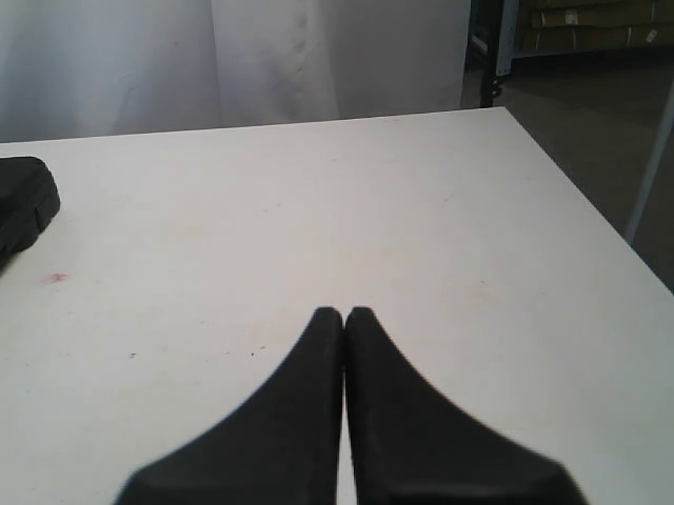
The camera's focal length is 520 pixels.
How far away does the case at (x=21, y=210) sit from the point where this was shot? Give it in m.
0.455 m or so.
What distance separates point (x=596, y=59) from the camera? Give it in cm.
Close to 323.9 cm.
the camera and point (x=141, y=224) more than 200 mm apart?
Yes.
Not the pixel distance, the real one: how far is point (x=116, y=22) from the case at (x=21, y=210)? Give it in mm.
About 399 mm apart.
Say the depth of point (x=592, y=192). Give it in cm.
Looks like 198.9 cm.
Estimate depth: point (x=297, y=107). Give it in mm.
Approximately 807 mm.
